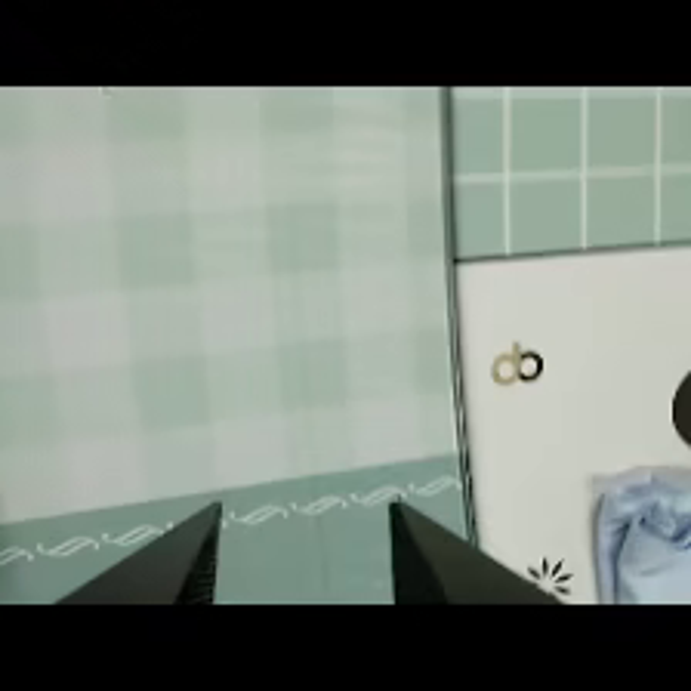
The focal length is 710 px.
How much distance separates the camera from the spot at pixel 66,269 (centimeters)? Round it. Number only. 38
Is the spot at pixel 211,516 more in the foreground than the spot at pixel 661,306? (Y/N) Y
Give the depth of the spot at pixel 627,476 relative to the camera. Report lengths in centimeters. Round it. Number only. 48
At what distance from the camera does the spot at pixel 214,288 appear (centimeters)? Round it. Number only. 40
